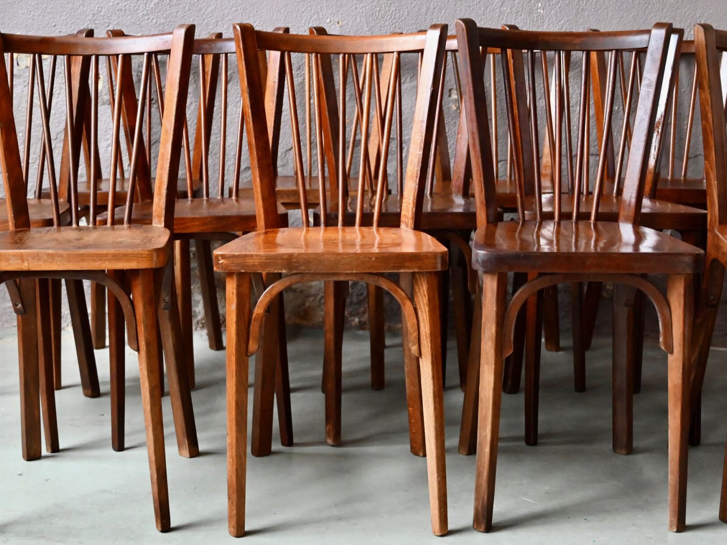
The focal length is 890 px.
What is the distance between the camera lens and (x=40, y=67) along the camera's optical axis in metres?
1.98

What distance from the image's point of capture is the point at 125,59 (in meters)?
2.07

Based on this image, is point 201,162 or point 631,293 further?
point 201,162

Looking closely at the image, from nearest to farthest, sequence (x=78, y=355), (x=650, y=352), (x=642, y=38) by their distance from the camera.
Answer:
(x=642, y=38), (x=78, y=355), (x=650, y=352)

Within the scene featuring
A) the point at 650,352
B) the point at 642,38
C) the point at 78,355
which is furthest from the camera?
the point at 650,352

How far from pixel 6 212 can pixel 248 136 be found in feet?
2.17

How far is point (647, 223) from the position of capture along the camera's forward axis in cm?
219

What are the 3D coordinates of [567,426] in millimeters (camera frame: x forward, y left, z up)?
(2195, -508, -384)

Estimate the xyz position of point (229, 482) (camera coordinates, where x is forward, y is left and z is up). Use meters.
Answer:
(1.62, 0.24, -0.38)

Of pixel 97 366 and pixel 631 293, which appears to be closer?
pixel 631 293

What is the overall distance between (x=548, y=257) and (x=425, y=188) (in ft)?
3.05

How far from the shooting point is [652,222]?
7.18 feet

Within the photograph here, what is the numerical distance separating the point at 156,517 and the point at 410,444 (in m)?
0.63

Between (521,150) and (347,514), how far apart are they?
2.79ft

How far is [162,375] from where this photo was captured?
2.74 m

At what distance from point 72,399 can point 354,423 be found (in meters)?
0.80

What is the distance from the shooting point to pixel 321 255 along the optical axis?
1.55 m

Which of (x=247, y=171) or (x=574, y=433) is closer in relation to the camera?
(x=574, y=433)

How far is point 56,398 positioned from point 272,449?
774 mm

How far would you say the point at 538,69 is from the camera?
9.45ft

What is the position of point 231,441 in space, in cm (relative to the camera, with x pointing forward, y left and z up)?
(162, 24, -31)

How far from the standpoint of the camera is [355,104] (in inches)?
113

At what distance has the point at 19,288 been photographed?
1935mm
